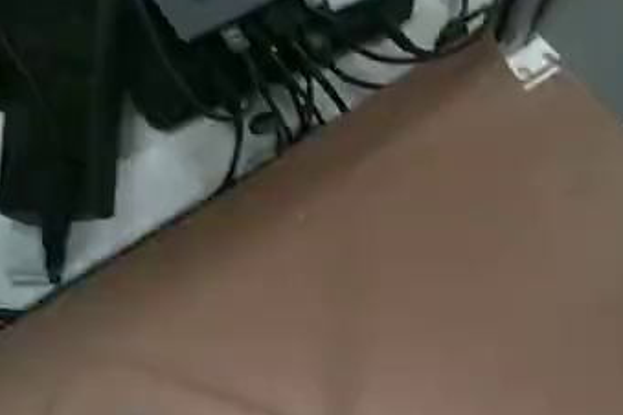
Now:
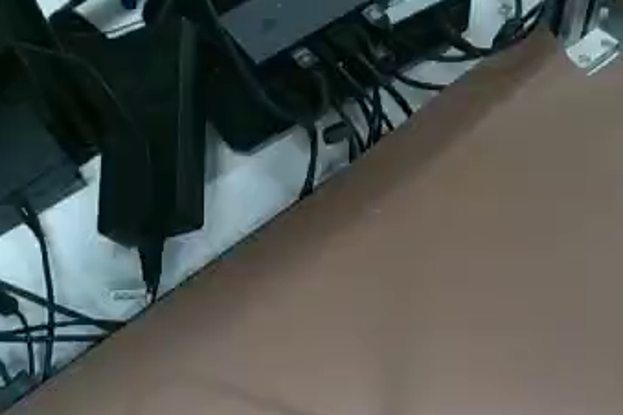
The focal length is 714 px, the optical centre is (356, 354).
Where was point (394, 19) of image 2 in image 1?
[334, 6]
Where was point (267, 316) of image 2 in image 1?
[177, 320]
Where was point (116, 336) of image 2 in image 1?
[12, 329]
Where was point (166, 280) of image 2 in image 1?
[73, 268]
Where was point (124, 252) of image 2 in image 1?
[25, 232]
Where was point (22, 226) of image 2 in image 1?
out of view
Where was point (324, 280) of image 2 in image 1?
[239, 285]
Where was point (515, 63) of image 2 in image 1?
[456, 69]
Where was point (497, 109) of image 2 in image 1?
[432, 114]
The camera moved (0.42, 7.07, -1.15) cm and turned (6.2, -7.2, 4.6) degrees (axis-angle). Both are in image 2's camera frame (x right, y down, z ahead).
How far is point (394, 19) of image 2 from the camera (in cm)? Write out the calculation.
Match in image 1: (334, 6)
Lens distortion: small
Without the rotation = (334, 6) rotated by (-6.2, 7.2, -4.6) degrees = (399, 96)
Parallax in y = 96 - 19 = 77 px
Pixels from centre = 96 - 354 = -258 px
Depth = (focal length · move down - pixels from centre · move ahead) / parallax = (714 · 7.07 - (-258) · (-1.15)) / 77 = (5047.98 - 296.7) / 77 = 4751.28 / 77 = 61.7 cm
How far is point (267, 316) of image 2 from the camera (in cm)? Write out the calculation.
Match in image 1: (177, 320)
Lens distortion: small
Without the rotation = (177, 320) rotated by (-6.2, 7.2, -4.6) degrees = (271, 408)
Parallax in y = 408 - 316 = 92 px
Pixels from centre = 408 - 354 = 54 px
Depth = (focal length · move down - pixels from centre · move ahead) / parallax = (714 · 7.07 - 54 · (-1.15)) / 92 = (5047.98 - (-62.1)) / 92 = 5110.08 / 92 = 55.5 cm
